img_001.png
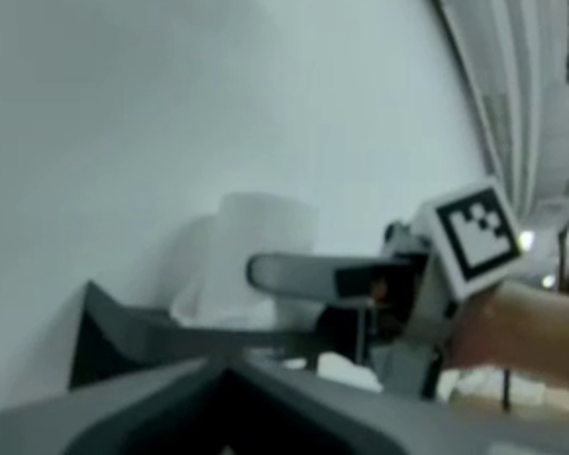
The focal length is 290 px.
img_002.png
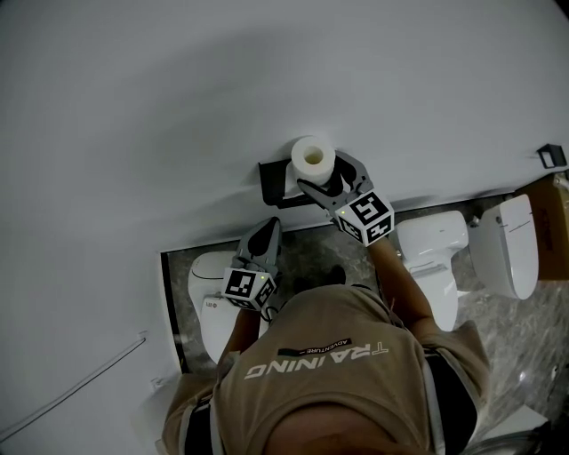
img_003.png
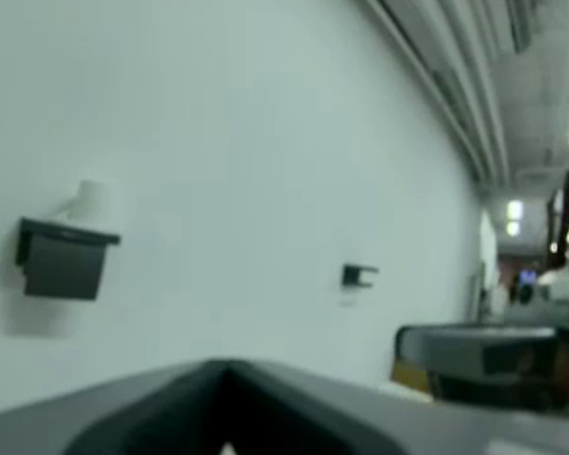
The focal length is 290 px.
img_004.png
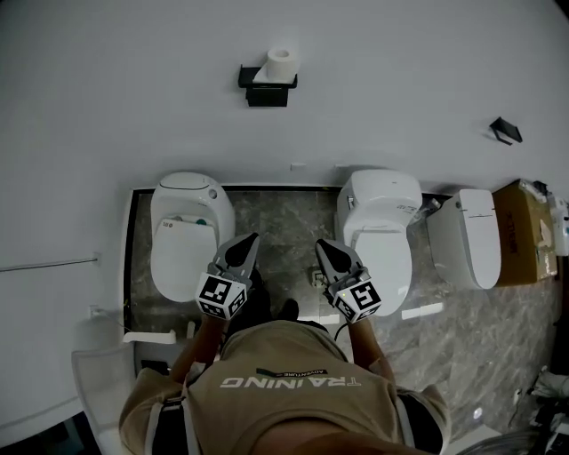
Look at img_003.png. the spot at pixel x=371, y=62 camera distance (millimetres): 1449
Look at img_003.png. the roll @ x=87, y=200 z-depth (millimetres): 435
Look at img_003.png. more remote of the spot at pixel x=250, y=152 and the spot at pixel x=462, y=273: spot at pixel x=462, y=273
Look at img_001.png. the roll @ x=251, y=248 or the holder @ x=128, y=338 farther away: roll
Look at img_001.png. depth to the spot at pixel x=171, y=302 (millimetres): 225
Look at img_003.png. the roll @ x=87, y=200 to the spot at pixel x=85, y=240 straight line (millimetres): 72
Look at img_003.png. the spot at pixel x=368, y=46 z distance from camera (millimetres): 1426
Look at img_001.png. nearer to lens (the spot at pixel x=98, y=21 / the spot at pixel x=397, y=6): spot at pixel x=98, y=21
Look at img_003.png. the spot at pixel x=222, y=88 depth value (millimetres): 739
